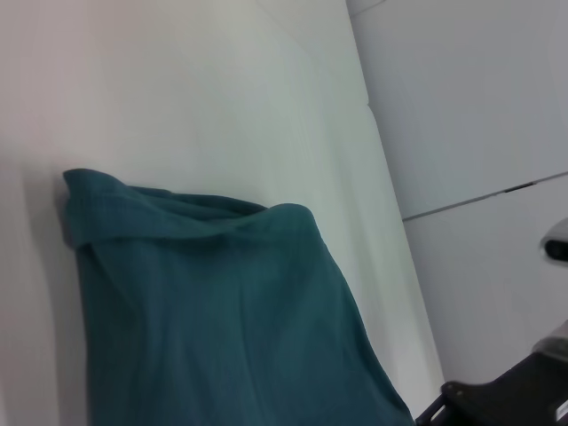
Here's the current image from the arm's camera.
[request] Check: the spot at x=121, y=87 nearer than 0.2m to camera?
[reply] no
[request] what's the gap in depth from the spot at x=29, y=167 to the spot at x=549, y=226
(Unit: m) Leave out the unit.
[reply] 0.557
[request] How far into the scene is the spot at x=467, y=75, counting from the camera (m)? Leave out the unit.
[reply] 0.876
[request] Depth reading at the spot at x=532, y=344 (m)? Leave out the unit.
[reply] 0.814
